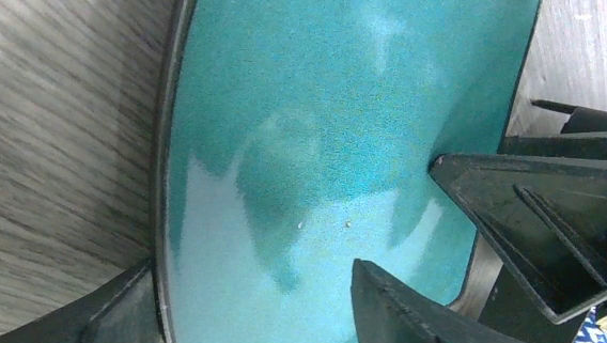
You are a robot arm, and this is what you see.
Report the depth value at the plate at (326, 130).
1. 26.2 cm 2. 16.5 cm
2.
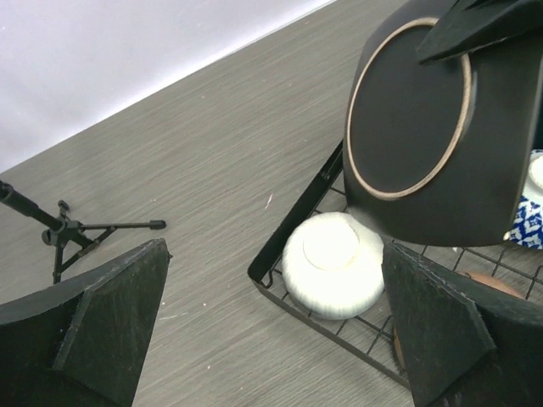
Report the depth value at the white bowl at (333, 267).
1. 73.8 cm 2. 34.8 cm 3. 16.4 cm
2.
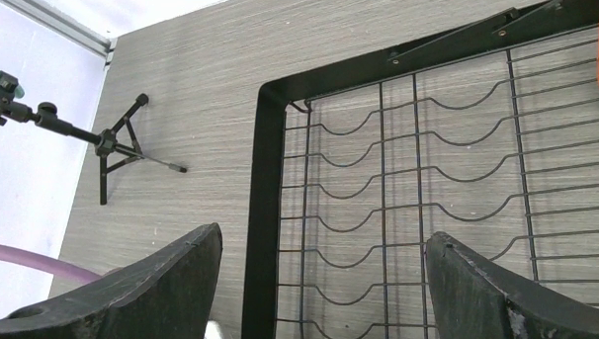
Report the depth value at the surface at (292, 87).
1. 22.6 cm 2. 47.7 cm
2.
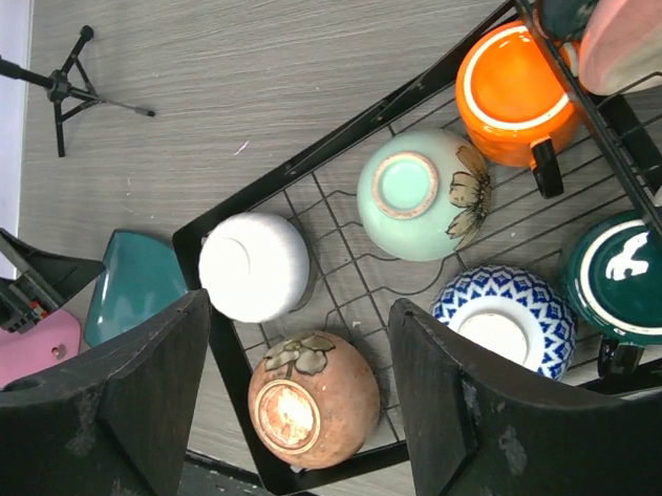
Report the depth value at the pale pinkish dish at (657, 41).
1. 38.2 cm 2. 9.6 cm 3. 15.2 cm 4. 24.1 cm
4.
